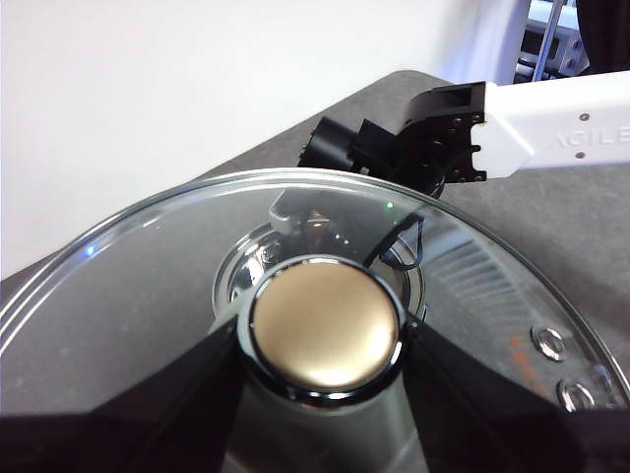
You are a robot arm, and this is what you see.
depth offset point <412, 166> relative to point <522, 362>: 0.18 m
point <402, 200> depth estimate: 0.20 m
point <25, 330> observed depth: 0.16 m
Euclidean point <264, 170>–point <603, 48>: 1.54 m
point <603, 48> distance from viewpoint: 1.35 m
distance camera to point <310, 37>: 0.91 m
viewer distance to point <264, 170>: 0.21 m
